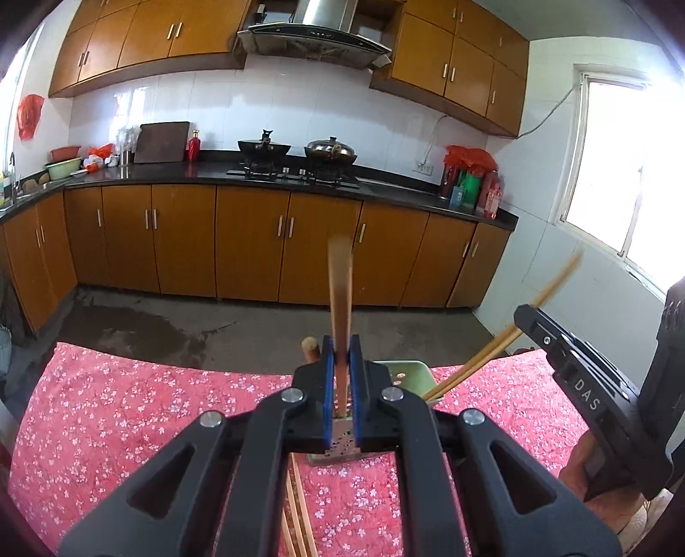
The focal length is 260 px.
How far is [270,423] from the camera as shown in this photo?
0.201ft

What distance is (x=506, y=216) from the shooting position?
1630 mm

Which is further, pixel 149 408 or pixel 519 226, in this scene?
pixel 519 226

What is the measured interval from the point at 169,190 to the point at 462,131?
210.7 centimetres

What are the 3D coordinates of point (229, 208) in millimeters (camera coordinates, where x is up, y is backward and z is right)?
(353, -1197, -555)

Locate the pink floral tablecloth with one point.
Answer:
[128, 407]

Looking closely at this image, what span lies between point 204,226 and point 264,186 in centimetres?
37.5

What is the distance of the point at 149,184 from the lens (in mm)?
1020

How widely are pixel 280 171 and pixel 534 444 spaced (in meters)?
1.536

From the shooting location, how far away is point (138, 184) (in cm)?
99.9

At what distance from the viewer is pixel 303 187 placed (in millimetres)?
1225

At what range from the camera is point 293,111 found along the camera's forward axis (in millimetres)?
1479

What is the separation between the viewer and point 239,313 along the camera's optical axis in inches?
57.07

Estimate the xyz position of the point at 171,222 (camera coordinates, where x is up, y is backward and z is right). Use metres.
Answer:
(0.299, -1.148, -0.891)

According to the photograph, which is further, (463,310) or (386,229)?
(463,310)

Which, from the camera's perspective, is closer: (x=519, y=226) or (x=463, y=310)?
(x=519, y=226)

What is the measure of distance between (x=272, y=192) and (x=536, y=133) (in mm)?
1842

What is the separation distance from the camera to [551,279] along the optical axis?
4.190ft
